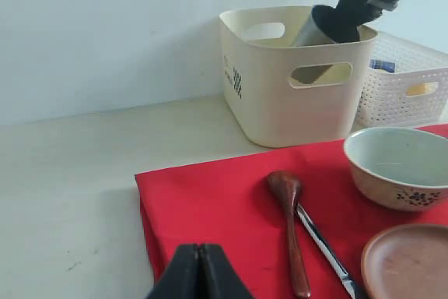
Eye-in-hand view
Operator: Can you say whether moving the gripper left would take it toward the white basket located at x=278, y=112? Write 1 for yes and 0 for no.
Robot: 0
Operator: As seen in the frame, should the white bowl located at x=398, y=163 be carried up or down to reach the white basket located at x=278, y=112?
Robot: up
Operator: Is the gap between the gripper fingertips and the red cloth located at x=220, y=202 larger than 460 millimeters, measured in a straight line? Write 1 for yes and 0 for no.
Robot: 0
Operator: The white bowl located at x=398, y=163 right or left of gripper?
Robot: right
